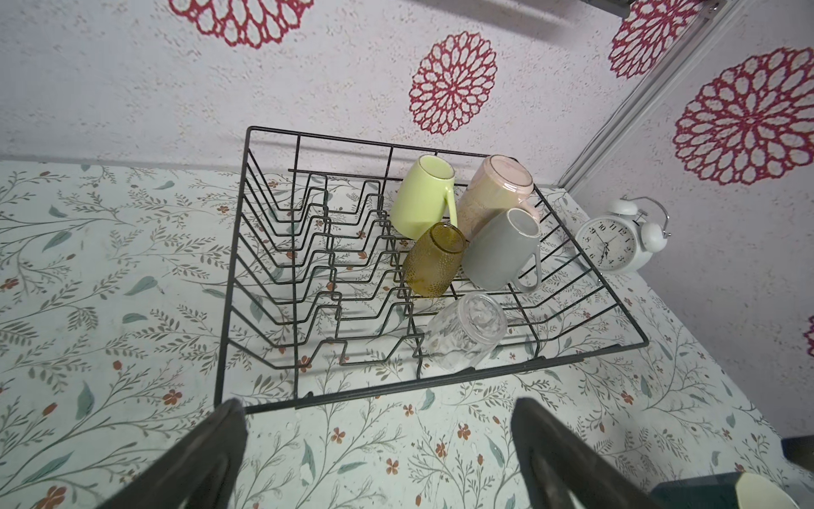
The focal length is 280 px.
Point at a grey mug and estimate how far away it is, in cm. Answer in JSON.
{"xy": [504, 244], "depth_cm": 39.1}
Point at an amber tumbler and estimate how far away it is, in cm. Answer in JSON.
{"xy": [436, 253], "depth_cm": 35.7}
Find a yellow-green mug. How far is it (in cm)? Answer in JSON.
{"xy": [425, 197], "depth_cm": 40.9}
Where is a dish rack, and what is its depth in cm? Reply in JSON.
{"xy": [326, 320], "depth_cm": 37.1}
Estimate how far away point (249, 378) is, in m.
0.31
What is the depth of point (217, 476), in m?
0.08
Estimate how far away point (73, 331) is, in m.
0.29
